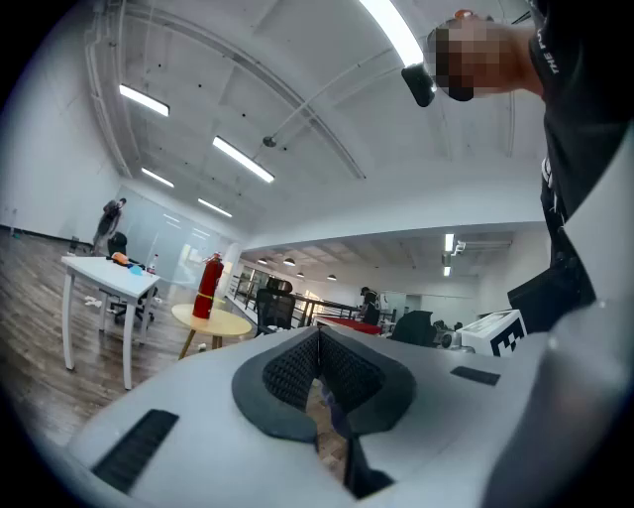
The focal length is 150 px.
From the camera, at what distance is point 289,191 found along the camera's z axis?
4.184 metres

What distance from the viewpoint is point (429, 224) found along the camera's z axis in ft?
5.576

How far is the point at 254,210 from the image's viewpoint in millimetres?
5560

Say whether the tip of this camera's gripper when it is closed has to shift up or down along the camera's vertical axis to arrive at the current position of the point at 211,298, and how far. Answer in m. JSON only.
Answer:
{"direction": "down", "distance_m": 0.261}

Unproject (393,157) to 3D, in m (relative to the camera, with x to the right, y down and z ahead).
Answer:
(1.353, -1.716, 2.236)

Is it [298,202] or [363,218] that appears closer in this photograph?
[363,218]

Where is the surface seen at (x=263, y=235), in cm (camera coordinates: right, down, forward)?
(-189.9, -62.2, 501.2)

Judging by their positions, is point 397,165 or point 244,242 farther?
point 244,242

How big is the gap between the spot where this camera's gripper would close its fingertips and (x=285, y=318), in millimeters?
1653

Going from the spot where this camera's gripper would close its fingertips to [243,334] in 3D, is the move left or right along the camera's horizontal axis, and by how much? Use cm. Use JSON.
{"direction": "left", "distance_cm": 50.8}

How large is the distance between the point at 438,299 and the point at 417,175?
5.614m

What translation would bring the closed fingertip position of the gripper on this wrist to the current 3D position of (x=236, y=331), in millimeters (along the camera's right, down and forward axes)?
(-551, 470, 753)

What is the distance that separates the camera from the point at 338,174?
3085mm

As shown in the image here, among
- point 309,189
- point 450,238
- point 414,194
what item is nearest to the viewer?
point 414,194

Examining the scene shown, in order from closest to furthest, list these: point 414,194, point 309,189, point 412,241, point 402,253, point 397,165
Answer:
point 414,194, point 397,165, point 309,189, point 412,241, point 402,253

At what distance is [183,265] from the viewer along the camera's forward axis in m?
4.394

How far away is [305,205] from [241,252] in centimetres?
389.6

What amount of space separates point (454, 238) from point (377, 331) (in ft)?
9.014

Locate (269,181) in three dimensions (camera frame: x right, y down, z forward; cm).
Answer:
(-89.5, -135.9, 258.1)

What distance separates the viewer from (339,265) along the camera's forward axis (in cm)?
660.4

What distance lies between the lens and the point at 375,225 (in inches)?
88.59

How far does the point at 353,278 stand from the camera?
246.54 inches

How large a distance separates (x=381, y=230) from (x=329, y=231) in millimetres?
1046

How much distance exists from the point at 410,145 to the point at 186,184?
272.25 inches

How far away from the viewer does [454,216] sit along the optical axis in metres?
1.500

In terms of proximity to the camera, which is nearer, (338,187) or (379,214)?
(379,214)

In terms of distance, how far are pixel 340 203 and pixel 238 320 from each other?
8.757 feet
